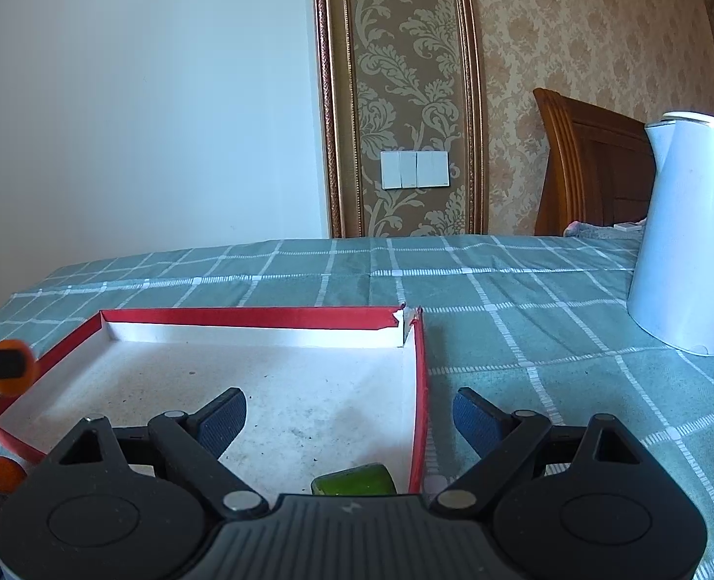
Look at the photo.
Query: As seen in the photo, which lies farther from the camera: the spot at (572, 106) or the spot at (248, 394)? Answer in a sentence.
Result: The spot at (572, 106) is the farther one.
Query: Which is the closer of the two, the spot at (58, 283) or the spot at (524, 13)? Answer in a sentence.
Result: Pretty sure it's the spot at (58, 283).
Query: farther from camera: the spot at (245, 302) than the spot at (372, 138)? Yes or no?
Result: No
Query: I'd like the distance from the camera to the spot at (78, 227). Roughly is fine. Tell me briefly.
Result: Approximately 740 millimeters.
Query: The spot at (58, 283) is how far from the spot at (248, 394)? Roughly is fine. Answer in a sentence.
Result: I get 572 millimeters.
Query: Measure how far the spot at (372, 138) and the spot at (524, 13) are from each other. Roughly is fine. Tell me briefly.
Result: roughly 683 millimeters
